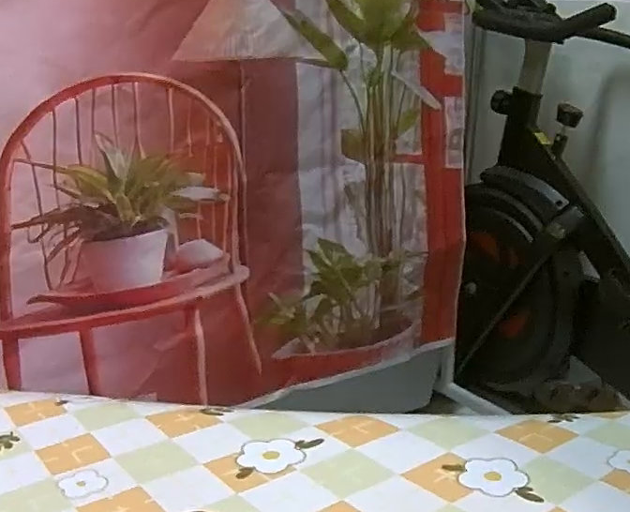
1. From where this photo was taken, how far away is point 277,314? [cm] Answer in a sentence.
It's roughly 125 cm from the lens.
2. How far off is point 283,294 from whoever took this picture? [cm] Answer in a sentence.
I'd estimate 125 cm.
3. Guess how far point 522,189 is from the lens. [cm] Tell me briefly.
Depth: 141 cm.
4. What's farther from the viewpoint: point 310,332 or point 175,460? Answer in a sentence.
I'd go with point 310,332.
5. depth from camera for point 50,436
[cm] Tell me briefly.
Around 59 cm.
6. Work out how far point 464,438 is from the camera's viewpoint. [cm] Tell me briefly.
57 cm, roughly.
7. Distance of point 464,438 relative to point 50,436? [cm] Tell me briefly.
Estimated: 37 cm.
